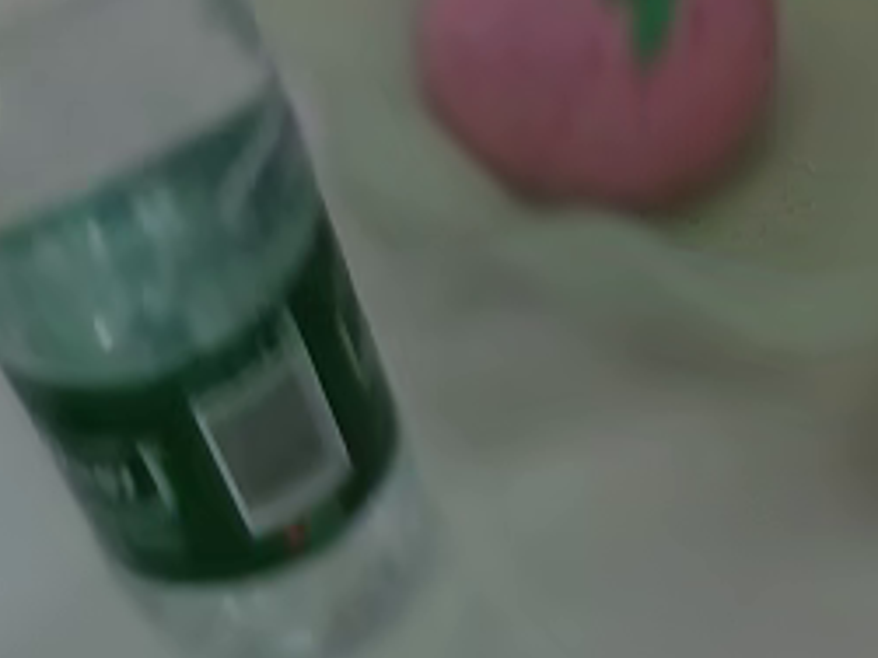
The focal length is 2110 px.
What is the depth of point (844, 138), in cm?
41.4
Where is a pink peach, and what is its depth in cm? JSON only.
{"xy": [596, 15], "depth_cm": 38.1}
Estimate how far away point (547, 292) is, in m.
0.42
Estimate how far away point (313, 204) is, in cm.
32.9
